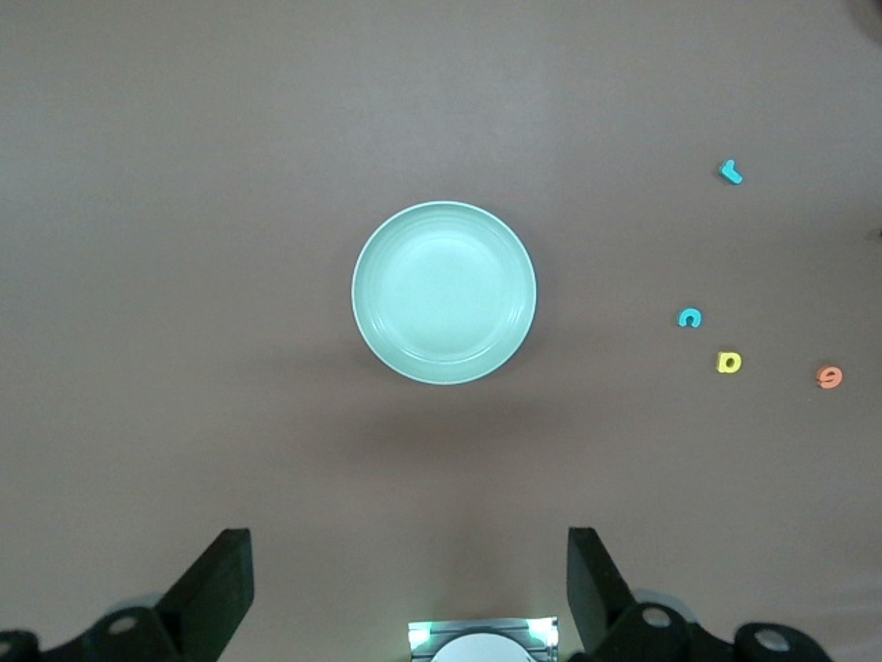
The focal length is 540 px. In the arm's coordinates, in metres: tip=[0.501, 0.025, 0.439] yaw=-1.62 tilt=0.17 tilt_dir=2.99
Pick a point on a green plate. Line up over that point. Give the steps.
Green plate: pixel (445, 279)
Spot straight below the gripper: (442, 293)
Offset right in the image ~ 0.004 m
Offset up in the image ~ 0.016 m
Image right, in the arm's axes = (cos(yaw), sin(yaw)) = (cos(-1.62), sin(-1.62)) = (-0.049, -0.999)
Image up, in the arm's axes = (-sin(yaw), cos(yaw)) = (0.999, -0.049)
Move = offset right * image right + offset up * image up = 0.004 * (-0.049, -0.999) + 0.016 * (0.999, -0.049) = (0.016, -0.005) m
Goal = tip + move = (0.501, 0.025) + (0.016, -0.005) = (0.517, 0.020) m
Length of the move = sqrt(0.016**2 + (-0.005)**2) = 0.017 m
Already lined up (within 0.02 m)? 0.017 < 0.02, so yes
